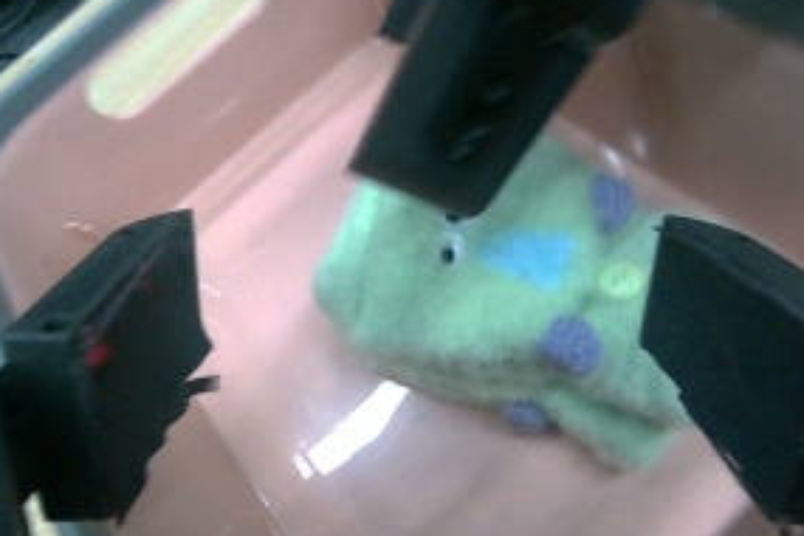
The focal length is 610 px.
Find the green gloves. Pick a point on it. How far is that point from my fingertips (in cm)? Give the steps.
Where the fingertips would meet: at (418, 272), depth ~ 11.4 cm
Green gloves: at (517, 317), depth ~ 16.2 cm
Ahead = object depth - fingertip depth = 16.2 - 11.4 = 4.8 cm
Right of the fingertips ~ 3.0 cm
Down from the fingertips ~ 1.5 cm
Total distance = sqrt(ahead**2 + right**2 + down**2) = sqrt(4.8**2 + 3.0**2 + 1.5**2) = 5.9 cm
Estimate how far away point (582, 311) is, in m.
0.16
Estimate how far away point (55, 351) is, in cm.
6.6
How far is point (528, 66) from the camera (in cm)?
9.0
